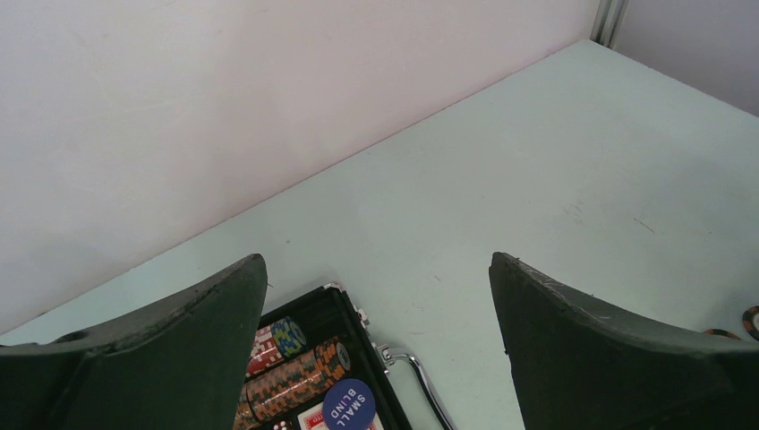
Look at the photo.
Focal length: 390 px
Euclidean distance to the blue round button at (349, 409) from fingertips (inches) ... 9.5
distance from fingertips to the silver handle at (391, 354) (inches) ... 10.2
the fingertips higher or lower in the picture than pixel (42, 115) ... lower
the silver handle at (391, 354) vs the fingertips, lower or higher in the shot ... lower
